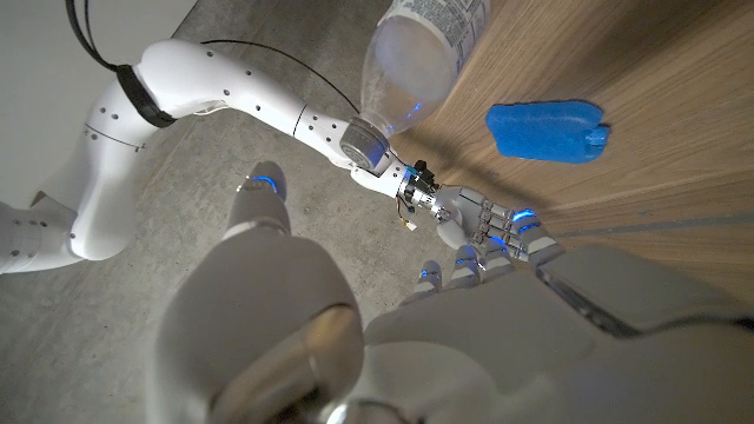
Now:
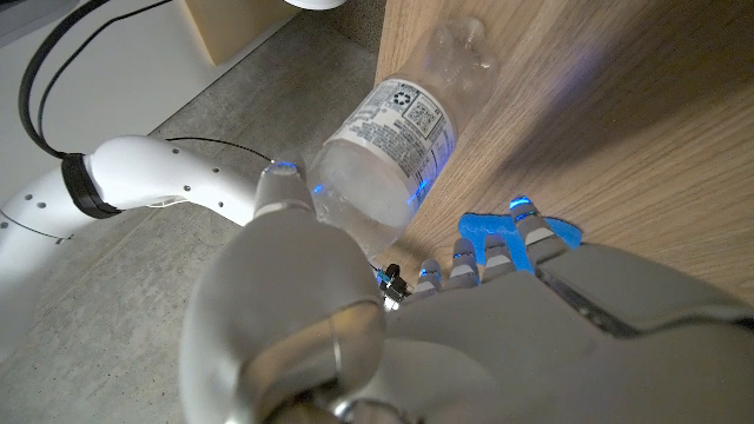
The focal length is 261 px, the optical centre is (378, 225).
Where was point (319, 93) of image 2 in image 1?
out of view
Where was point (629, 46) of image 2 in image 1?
out of view
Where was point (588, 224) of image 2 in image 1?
[610, 103]
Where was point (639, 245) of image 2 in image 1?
[654, 120]
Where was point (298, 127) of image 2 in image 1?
[311, 28]
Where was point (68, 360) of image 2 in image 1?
[154, 260]
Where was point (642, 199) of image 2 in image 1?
[664, 71]
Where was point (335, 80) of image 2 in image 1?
out of view
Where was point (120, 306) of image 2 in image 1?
[181, 217]
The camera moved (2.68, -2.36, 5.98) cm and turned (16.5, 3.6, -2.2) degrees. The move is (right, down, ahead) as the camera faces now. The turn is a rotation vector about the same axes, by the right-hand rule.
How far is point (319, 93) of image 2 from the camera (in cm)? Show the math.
Match in image 1: out of view, so can't triangulate
Estimated depth ≈ 113.4 cm
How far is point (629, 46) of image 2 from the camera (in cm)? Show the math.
Match in image 1: out of view, so can't triangulate
Estimated depth ≈ 15.5 cm
